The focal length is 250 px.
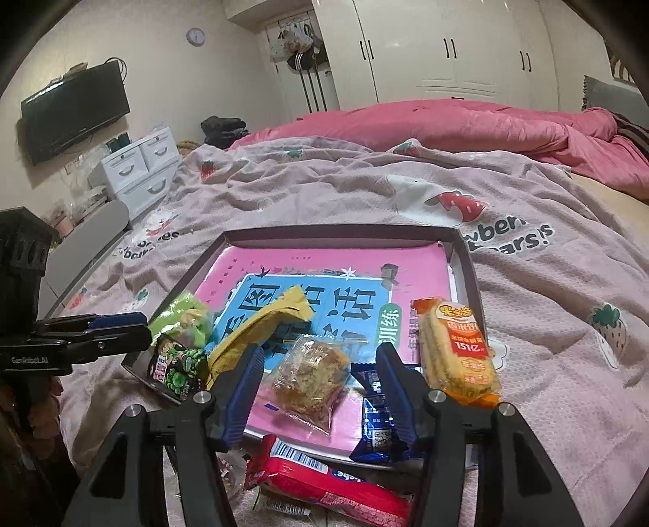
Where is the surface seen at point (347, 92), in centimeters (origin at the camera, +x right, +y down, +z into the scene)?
(25.4, -189.9, 192.7)

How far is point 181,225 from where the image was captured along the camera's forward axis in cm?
41.8

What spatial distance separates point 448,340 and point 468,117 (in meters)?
0.683

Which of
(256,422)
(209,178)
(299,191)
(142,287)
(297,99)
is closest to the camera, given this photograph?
(256,422)

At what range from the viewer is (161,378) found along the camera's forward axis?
0.171m

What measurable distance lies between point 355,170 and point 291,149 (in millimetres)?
208

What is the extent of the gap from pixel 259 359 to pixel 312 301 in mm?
131

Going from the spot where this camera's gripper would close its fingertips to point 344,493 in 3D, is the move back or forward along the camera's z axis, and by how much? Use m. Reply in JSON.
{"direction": "back", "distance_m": 0.044}

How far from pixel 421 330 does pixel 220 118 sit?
2.380m

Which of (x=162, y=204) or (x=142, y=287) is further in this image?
(x=162, y=204)

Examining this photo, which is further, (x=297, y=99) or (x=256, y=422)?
(x=297, y=99)

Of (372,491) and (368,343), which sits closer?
(372,491)

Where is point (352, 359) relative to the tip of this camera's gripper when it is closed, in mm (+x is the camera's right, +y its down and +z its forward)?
(23, 21, 53)

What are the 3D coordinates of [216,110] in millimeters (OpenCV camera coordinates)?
(-1008, -1660, 1811)

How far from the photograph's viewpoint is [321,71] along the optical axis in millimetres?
2227

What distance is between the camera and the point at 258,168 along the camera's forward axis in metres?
0.535

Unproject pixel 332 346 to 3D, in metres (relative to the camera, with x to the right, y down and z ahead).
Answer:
(0.007, 0.044, 0.171)

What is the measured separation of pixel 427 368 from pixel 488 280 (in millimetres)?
133

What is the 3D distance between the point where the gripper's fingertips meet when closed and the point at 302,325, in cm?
9.0

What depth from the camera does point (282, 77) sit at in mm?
2381

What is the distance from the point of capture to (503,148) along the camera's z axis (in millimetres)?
464

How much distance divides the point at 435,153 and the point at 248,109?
2701 millimetres

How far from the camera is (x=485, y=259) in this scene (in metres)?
0.218

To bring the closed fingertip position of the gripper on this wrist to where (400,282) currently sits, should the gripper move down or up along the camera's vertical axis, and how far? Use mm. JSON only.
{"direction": "up", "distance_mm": 37}

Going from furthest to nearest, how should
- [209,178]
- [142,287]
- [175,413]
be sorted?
[209,178] → [142,287] → [175,413]

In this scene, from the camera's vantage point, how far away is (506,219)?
220 mm

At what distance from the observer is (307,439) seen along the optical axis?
0.143 m
